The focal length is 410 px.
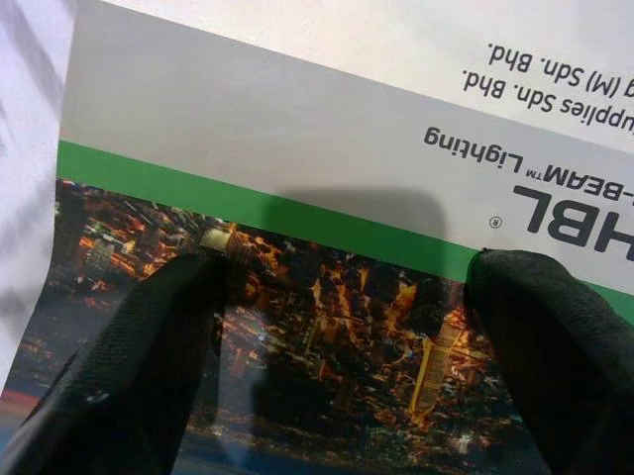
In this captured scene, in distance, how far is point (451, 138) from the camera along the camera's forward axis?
94mm

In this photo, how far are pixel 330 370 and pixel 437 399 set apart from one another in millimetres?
29

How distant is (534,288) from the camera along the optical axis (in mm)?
74

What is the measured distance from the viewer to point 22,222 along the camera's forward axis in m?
0.10

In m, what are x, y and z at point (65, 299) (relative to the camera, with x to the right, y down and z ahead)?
(-0.067, 0.016, 0.104)

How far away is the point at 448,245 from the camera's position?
0.10 metres

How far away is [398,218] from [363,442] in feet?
0.21

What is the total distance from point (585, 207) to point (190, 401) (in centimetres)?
10.0

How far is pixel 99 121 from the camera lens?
0.315ft

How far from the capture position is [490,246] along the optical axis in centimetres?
9.7

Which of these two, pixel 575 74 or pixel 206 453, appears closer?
pixel 575 74

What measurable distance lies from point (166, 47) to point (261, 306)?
0.07 meters

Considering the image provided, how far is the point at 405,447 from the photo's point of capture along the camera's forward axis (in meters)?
0.11

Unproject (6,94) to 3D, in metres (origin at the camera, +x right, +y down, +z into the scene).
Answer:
(-0.077, -0.035, 0.097)

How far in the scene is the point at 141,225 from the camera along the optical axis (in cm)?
10.0

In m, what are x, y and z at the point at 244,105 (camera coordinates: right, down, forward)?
(-0.018, -0.031, 0.094)

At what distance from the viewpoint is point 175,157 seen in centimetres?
9.7

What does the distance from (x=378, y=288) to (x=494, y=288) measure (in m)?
0.03

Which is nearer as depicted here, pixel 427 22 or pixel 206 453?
pixel 427 22

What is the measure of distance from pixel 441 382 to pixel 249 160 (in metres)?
0.07
